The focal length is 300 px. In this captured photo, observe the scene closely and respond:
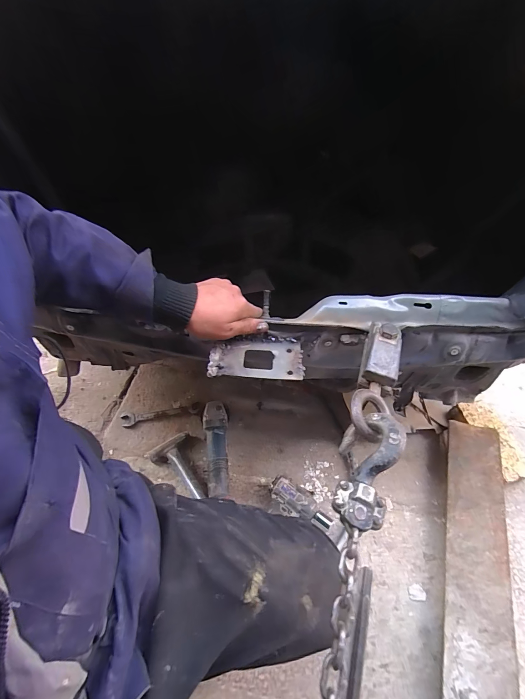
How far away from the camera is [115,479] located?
44.3 centimetres

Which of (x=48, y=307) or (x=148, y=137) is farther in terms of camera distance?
(x=148, y=137)

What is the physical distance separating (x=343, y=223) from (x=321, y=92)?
40.4cm

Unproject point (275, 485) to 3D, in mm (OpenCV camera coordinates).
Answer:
(34, 343, 763)

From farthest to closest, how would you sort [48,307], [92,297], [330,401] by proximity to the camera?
[330,401]
[48,307]
[92,297]

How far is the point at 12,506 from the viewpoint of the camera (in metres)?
0.182

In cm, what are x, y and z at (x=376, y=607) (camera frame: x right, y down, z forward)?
(25.7, 58.2, 68.3)

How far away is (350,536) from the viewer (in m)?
0.293

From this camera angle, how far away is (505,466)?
2.741ft

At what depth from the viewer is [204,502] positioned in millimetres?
514

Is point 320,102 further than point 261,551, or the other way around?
point 320,102

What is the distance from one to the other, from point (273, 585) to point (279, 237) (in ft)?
3.271

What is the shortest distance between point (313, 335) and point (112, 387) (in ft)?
2.612

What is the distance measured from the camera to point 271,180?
875mm

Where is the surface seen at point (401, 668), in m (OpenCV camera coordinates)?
(0.287, 0.659, 0.626)

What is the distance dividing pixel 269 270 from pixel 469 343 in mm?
814

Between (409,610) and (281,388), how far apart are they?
0.631 metres

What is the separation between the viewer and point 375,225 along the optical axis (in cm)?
98.5

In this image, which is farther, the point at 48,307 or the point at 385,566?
the point at 385,566

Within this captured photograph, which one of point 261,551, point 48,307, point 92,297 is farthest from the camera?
point 48,307

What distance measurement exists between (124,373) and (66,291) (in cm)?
71.9

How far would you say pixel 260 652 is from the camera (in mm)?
403

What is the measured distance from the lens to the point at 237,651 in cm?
40.1
